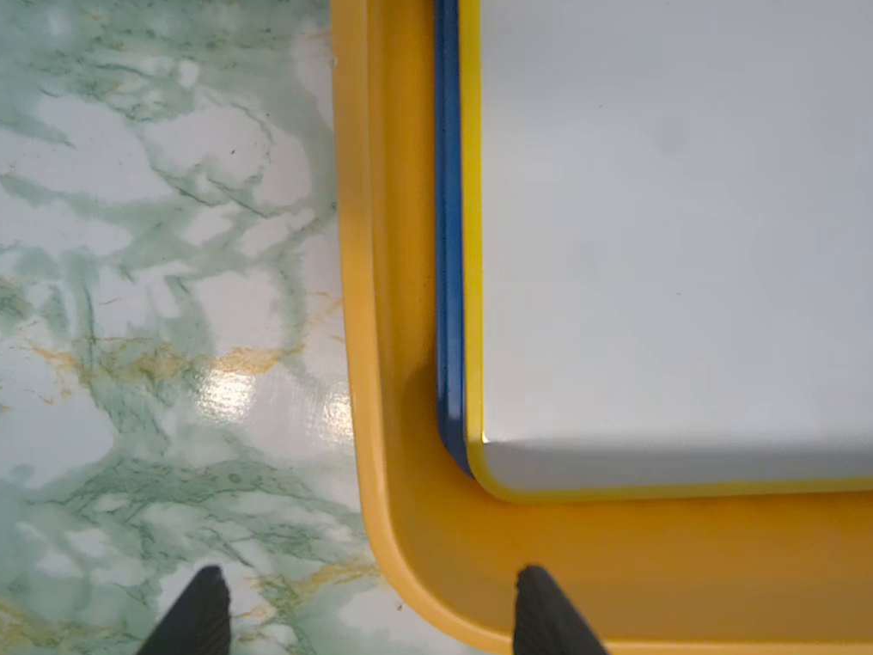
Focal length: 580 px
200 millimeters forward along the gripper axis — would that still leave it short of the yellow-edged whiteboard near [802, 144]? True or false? False
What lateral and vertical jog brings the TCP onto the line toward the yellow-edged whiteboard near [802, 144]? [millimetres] 132 millimeters right and 41 millimeters up to line up with the yellow-edged whiteboard near [802, 144].
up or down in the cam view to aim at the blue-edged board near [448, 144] It has to go up to point at the blue-edged board near [448, 144].
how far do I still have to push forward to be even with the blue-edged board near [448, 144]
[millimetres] I'd say 114 millimeters.
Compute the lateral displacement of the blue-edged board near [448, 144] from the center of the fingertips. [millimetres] From here, 28 millimeters right.
